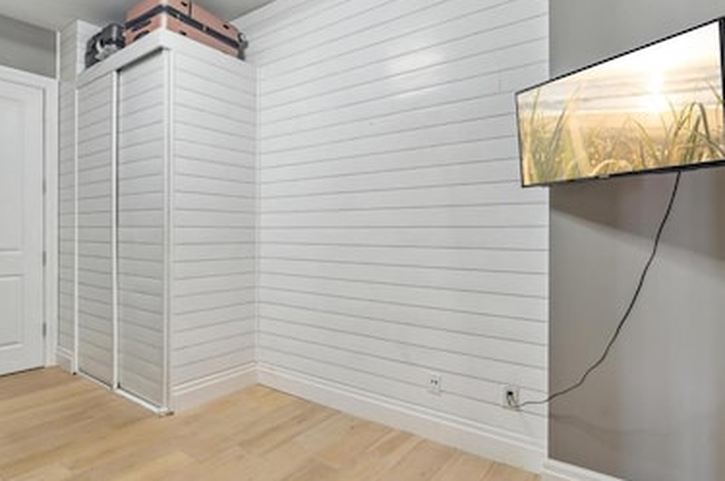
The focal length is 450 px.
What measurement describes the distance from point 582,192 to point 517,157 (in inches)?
14.0

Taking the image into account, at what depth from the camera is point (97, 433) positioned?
217cm

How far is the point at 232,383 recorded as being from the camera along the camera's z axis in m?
2.92

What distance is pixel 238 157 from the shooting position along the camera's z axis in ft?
9.95

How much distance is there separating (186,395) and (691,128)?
2608 millimetres

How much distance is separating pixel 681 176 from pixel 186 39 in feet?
8.38

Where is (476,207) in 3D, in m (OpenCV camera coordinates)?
(0.52, -0.16, 2.37)

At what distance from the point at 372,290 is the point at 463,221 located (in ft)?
2.14

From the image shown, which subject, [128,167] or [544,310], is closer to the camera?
[544,310]

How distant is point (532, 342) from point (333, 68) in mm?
1905

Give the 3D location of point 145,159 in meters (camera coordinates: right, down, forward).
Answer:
(-1.40, -0.52, 2.64)

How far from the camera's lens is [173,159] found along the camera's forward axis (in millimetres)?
2543

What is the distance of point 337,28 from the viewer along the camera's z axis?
2.81m

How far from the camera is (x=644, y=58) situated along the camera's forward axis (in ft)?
5.31

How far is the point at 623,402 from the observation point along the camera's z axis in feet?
6.33

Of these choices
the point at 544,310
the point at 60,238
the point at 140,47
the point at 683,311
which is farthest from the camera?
the point at 60,238

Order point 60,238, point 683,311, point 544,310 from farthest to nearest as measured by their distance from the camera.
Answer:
point 60,238 → point 544,310 → point 683,311

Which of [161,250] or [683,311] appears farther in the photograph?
[161,250]

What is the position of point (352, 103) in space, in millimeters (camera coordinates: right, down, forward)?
(-98, -824, 2736)

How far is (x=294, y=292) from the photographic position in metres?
2.99

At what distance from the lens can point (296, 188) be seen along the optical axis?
2981mm

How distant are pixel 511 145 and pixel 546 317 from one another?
804 millimetres

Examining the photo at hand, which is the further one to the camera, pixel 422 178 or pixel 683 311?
pixel 422 178
